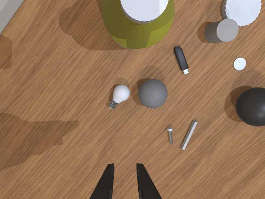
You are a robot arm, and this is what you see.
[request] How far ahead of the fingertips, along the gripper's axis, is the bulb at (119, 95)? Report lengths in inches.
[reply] Roughly 5.9 in ahead of the tips.
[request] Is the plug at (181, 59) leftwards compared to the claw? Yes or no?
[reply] no
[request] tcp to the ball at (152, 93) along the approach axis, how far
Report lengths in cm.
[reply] Roughly 13.3 cm ahead of the tips.
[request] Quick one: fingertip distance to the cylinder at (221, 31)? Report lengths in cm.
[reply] Distance is 21.1 cm.
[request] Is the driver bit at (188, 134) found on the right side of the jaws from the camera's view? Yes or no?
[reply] yes
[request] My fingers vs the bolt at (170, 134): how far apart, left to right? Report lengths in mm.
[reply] It's 71 mm right.
